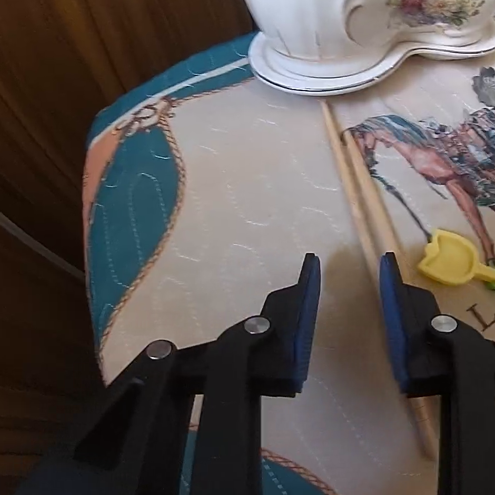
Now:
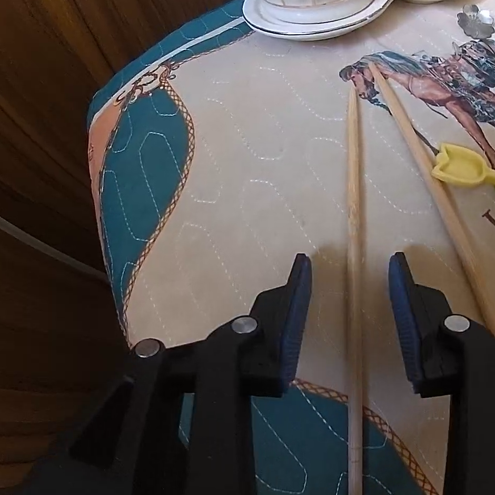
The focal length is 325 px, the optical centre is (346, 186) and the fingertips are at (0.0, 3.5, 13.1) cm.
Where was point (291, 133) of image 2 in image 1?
[282, 198]
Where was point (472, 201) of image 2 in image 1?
[458, 295]
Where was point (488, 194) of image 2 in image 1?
[477, 288]
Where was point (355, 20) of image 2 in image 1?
[362, 79]
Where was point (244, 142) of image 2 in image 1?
[233, 201]
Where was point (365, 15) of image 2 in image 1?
[373, 74]
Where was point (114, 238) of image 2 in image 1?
[97, 275]
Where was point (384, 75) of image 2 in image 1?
[386, 143]
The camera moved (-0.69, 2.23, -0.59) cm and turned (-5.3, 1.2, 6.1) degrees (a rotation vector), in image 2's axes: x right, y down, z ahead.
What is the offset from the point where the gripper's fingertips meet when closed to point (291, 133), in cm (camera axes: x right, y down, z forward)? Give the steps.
Match in image 1: (282, 198)
Lens distortion: small
Without the rotation = (282, 198) rotated by (5.3, -1.2, -6.1) degrees = (275, 175)
Parallax in y = 175 − 133 = 42 px
Pixels from centre = 175 − 186 = -11 px
Depth = (focal length × move down − pixels from centre × move ahead) / parallax = (325 × 2.23 − (-11) × (-0.59)) / 42 = (724.75 − 6.49) / 42 = 718.26 / 42 = 17.1 cm
Right of the camera = (x − centre x) × depth / focal length = (291 − 346) × 17.1 / 325 = -2.9 cm
Down from the camera = (y − centre y) × depth / focal length = (133 − 186) × 17.1 / 325 = -2.8 cm
Offset = (right, down, depth) − fingertips = (-2.9, -2.8, 17.1) − (0.0, 3.5, 13.1) = (-2.9, -6.3, 4.0) cm
Would the fingertips close on that exact spot? no
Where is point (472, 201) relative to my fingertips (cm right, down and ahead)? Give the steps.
Match in image 1: (458, 295)
Lens distortion: too large to triangulate
Estimated depth ≈ 14.0 cm
Right of the camera ≈ 5.7 cm
Down from the camera ≈ 0.7 cm
Offset = (right, down, depth) − fingertips = (5.7, 0.7, 14.0) − (0.0, 3.5, 13.1) = (5.7, -2.8, 0.9) cm
Would the fingertips close on that exact spot? no
